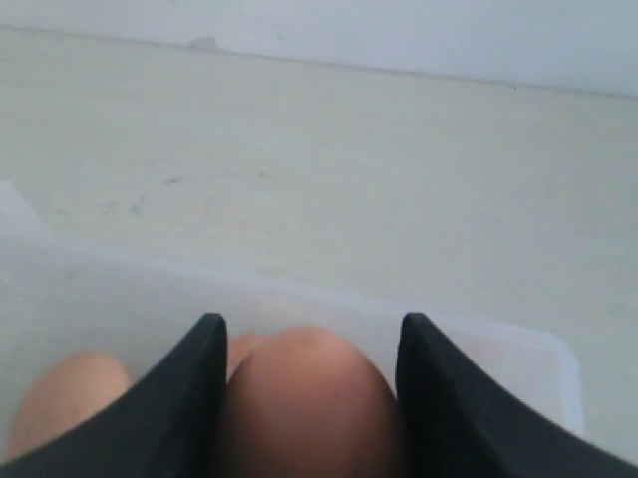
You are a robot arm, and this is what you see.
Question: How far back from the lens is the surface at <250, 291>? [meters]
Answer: 0.259 meters

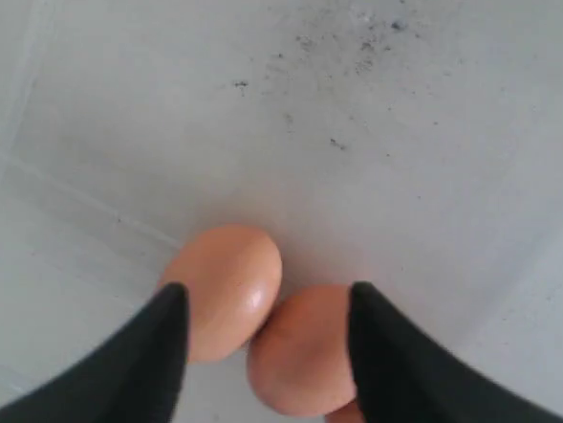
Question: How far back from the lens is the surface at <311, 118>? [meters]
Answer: 0.179 meters

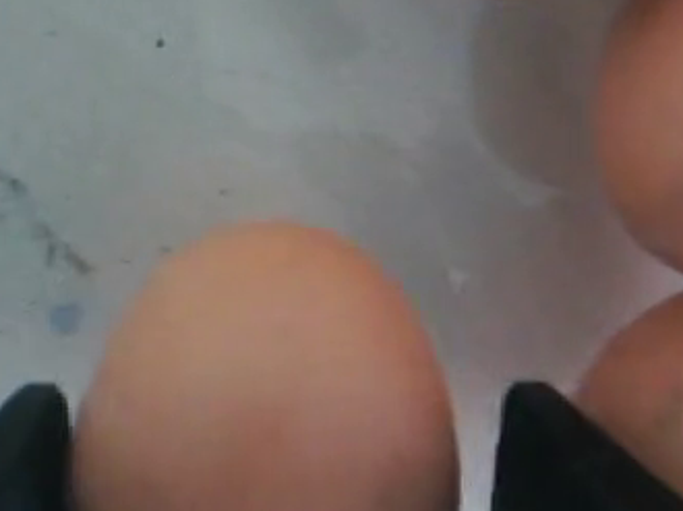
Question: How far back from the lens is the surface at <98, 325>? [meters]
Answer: 0.141 meters

